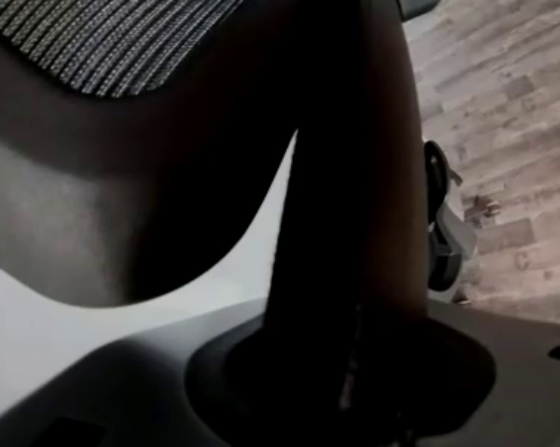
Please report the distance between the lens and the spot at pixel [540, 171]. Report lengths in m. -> Roughly 0.450m.
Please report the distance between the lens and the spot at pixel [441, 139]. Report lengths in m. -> Roughly 0.817m.
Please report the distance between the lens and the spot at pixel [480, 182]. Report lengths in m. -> Roughly 0.656m.
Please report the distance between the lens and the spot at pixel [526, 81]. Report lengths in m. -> Roughly 0.442m.
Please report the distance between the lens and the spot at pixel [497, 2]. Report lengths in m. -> Roughly 0.458m.
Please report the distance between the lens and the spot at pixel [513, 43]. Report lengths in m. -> Roughly 0.452m.
